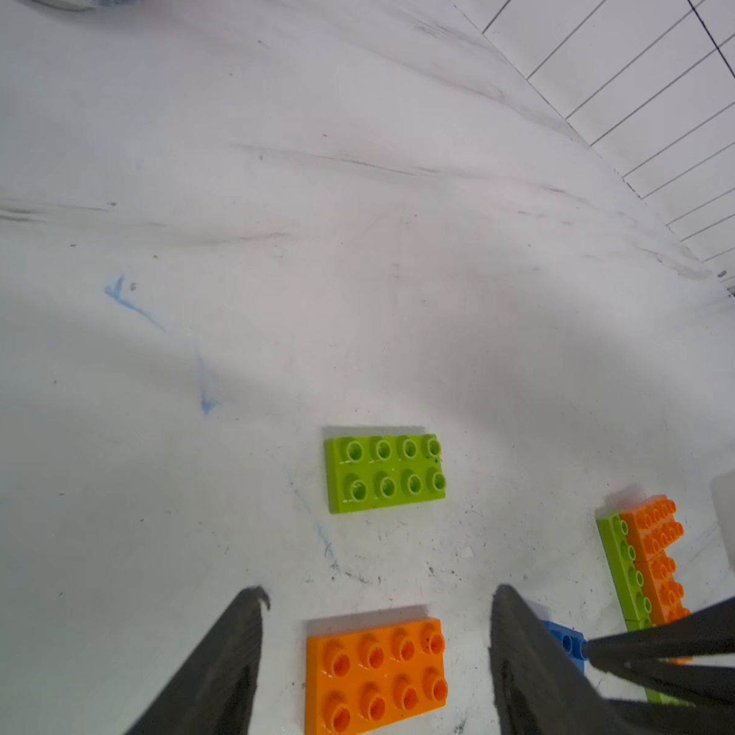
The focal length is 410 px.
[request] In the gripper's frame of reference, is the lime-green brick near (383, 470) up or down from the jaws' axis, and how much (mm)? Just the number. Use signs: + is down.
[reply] 41
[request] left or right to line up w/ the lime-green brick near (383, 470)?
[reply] right
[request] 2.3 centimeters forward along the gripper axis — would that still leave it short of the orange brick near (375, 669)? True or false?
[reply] true
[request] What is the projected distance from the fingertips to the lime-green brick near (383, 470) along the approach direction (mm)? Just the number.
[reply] 91
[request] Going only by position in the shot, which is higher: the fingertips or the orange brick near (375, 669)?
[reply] the fingertips
